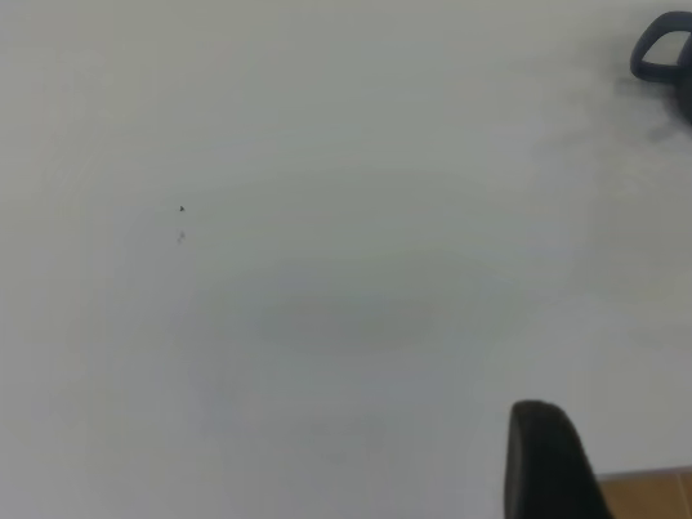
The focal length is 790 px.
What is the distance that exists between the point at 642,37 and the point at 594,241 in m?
0.147

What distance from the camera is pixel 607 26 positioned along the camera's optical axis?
1.965 ft

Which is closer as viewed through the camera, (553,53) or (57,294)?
(57,294)

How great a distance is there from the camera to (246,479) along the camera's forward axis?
18.21 inches

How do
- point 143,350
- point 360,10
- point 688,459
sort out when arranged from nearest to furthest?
point 688,459 < point 143,350 < point 360,10

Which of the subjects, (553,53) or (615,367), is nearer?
(615,367)

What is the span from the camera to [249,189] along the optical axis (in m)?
0.552

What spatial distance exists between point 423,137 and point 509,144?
6.1cm

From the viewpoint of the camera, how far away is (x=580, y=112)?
0.565 metres

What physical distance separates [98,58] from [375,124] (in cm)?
21.9

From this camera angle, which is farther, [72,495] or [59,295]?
[59,295]

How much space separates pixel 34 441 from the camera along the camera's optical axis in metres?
0.481

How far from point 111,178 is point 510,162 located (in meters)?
0.280

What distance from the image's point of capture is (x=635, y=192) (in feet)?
1.748

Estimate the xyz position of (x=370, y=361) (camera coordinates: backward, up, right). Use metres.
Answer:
(-0.490, -0.064, 0.015)

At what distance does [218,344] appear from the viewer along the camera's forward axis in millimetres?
502

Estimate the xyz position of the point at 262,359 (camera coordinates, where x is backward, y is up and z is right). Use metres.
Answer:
(-0.495, -0.063, -0.052)

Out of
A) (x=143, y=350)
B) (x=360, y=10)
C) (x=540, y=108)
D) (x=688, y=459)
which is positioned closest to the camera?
(x=688, y=459)

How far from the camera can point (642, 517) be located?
1248 mm

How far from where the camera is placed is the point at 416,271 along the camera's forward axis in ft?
1.695

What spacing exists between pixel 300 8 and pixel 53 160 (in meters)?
0.219

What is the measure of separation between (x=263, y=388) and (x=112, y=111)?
245 mm

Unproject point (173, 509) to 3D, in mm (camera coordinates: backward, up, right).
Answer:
(-458, -144, -99)
